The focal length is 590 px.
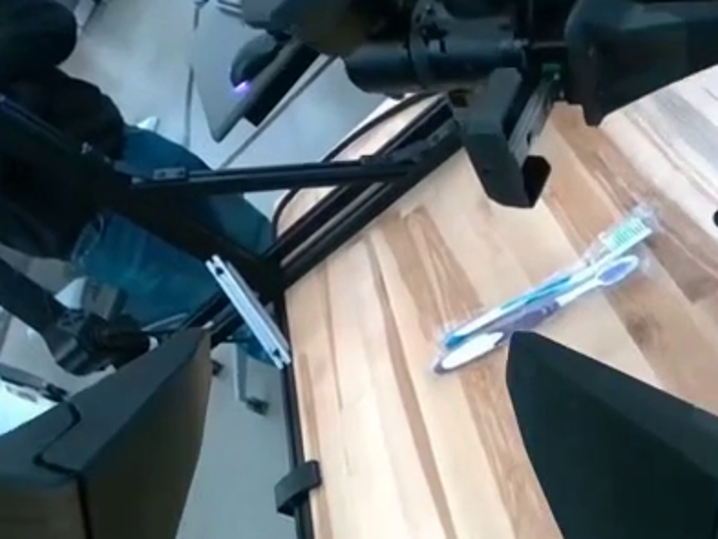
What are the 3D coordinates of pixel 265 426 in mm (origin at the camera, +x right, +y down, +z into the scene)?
(-308, 513, 1934)

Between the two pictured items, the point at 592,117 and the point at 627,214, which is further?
the point at 627,214

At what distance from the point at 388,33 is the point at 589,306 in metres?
0.27

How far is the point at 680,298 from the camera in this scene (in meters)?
0.42

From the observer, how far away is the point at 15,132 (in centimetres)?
53.7

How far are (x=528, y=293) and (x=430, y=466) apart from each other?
0.530 feet

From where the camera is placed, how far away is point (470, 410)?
490 mm

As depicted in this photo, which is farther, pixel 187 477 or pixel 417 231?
pixel 417 231

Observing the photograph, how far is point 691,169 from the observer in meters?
0.46

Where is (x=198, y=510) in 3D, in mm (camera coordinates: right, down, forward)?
(-545, 814, 1978)

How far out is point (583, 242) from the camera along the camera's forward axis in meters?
0.49

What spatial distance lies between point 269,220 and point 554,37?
59.2cm

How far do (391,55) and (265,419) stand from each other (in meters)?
1.78

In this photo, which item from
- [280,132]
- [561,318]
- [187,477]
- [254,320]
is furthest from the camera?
[280,132]

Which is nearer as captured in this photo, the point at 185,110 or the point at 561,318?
the point at 561,318

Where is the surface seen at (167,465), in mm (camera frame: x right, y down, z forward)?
(-27, 27, 82)

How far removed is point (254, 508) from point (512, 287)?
1.54m

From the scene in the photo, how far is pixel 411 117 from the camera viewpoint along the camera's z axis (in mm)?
713

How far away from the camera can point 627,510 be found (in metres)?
0.08

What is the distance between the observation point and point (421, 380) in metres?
0.54

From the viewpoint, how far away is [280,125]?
2.68m

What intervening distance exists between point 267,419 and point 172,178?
4.790 feet

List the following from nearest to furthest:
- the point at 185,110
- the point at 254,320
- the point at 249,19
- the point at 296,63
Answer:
the point at 249,19 → the point at 254,320 → the point at 296,63 → the point at 185,110
